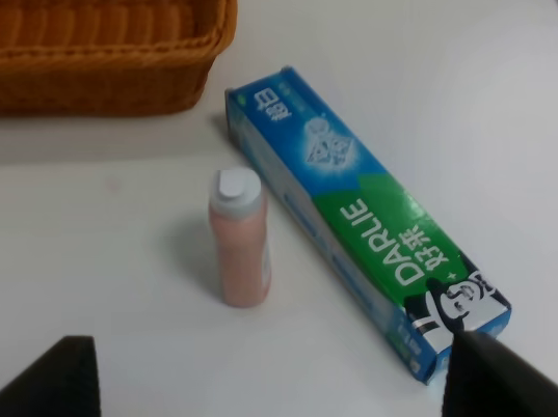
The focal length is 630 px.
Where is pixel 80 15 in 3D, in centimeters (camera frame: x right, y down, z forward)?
(-17.5, -17.1, 56.3)

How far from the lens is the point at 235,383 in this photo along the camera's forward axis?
0.383 m

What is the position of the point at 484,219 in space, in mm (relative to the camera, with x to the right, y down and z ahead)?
(145, 8, 454)

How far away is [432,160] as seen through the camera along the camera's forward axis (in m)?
0.485

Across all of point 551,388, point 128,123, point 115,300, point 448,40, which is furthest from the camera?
point 448,40

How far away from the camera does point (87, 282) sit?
42.2cm

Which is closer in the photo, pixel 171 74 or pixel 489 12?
pixel 171 74

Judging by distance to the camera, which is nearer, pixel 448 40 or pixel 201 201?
pixel 201 201

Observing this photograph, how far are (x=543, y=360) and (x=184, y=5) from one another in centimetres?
40.2

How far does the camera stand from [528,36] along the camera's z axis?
0.568 metres

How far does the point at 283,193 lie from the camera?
0.452 meters

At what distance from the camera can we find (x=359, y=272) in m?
0.391

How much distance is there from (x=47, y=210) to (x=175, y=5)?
223mm

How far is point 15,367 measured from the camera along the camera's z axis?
0.387 meters

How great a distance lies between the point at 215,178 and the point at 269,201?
0.418ft

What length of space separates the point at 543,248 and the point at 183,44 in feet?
0.922

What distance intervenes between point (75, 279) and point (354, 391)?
7.76 inches

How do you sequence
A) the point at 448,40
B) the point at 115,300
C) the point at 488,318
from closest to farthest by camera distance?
the point at 488,318 < the point at 115,300 < the point at 448,40

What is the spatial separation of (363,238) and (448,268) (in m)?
0.053

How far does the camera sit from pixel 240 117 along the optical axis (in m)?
0.462

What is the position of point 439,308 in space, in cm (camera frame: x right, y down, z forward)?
(9.2, 5.8, 36.6)

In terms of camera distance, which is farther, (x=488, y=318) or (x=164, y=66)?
(x=164, y=66)

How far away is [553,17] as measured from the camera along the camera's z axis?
58.5 cm
